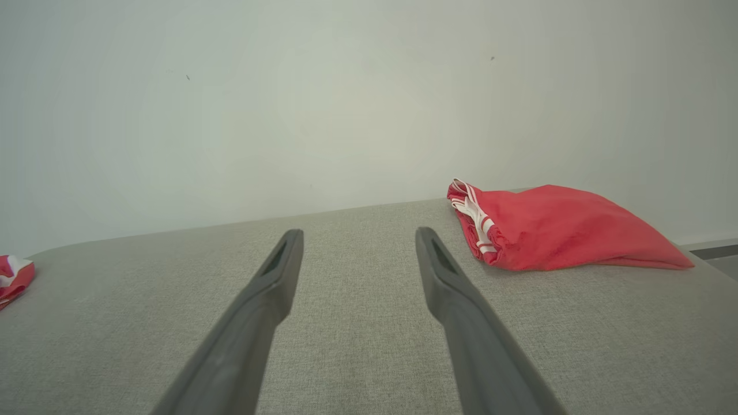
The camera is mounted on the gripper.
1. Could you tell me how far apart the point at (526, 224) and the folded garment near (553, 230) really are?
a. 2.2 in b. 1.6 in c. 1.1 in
c. 1.1 in
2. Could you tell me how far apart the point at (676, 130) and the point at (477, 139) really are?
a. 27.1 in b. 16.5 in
b. 16.5 in
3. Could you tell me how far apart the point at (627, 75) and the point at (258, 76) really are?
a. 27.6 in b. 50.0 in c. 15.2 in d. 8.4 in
a. 27.6 in
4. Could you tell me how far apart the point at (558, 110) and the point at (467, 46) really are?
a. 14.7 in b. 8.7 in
b. 8.7 in
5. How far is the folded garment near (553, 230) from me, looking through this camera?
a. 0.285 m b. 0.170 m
a. 0.285 m
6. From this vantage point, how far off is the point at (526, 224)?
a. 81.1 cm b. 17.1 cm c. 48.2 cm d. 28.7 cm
d. 28.7 cm
